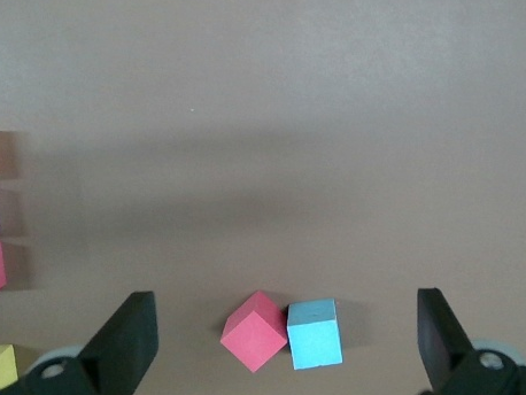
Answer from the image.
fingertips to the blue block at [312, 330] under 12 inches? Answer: no
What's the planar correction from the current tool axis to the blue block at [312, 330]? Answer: right by 0.3 inches and down by 9.0 inches
